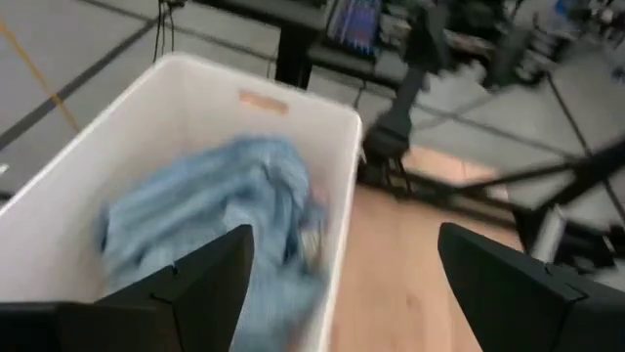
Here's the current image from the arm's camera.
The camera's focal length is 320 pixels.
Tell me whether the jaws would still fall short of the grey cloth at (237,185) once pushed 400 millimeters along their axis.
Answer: no
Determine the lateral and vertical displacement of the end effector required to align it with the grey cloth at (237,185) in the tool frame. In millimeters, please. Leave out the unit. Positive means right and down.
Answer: [-91, 63]
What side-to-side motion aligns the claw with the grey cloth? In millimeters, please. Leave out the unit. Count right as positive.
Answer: -91
